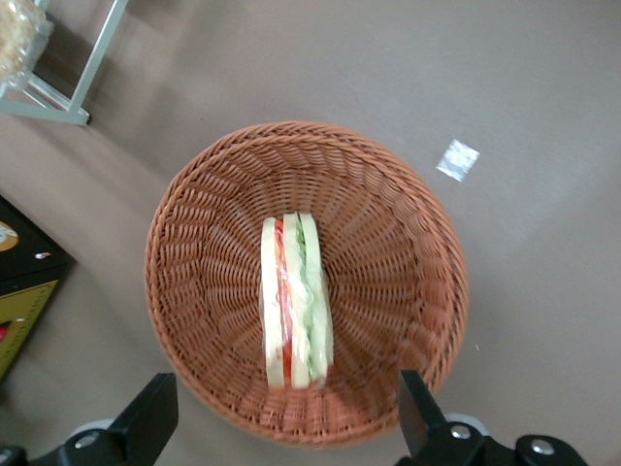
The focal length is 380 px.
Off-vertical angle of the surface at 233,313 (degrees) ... 86
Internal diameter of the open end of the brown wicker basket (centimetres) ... 27
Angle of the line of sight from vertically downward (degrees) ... 15
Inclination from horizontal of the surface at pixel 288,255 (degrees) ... 39
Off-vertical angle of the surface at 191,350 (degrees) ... 32
